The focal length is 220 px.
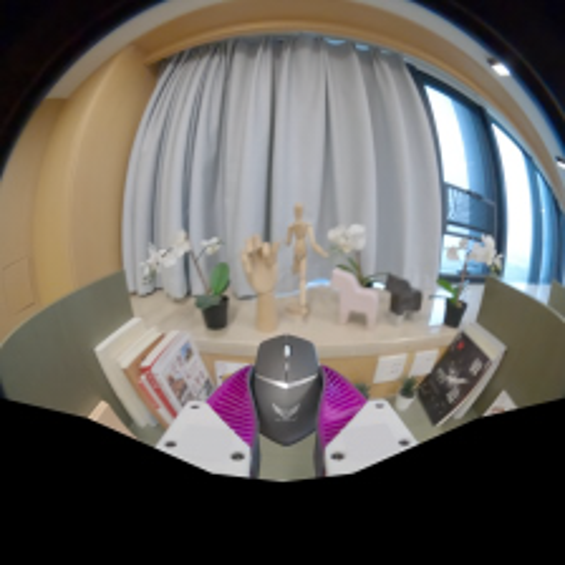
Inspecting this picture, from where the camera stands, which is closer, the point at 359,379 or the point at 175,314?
the point at 359,379

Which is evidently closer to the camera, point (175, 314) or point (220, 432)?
point (220, 432)

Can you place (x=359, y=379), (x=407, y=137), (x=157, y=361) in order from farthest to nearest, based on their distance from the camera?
(x=407, y=137) > (x=359, y=379) > (x=157, y=361)

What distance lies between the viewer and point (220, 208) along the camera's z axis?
846 mm

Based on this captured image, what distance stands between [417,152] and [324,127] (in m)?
0.434

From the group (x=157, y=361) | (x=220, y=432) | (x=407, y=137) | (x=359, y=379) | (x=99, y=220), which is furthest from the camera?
(x=407, y=137)

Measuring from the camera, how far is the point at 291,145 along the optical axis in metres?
0.737

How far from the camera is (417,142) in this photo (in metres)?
0.698

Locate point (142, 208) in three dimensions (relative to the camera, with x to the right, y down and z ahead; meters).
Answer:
(-0.568, -0.298, 0.724)

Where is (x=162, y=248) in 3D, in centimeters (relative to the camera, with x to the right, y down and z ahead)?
(-46.4, -12.9, 75.7)

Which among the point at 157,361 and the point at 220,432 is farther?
the point at 157,361

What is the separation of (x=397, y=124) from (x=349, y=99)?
0.232m

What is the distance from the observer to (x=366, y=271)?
798 millimetres

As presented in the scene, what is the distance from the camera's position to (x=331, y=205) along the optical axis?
0.847 metres

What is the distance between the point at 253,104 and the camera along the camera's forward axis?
63.7cm

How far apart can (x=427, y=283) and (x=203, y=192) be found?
3.314ft

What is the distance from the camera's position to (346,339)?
535 mm

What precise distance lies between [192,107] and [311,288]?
0.932 m

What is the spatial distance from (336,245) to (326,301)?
0.783 ft

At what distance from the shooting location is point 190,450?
5.9 cm

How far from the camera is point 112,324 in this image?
42.0 centimetres

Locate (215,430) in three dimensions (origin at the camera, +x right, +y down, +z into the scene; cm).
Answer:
(-2.8, 6.2, 7.4)

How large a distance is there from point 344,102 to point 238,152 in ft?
1.712
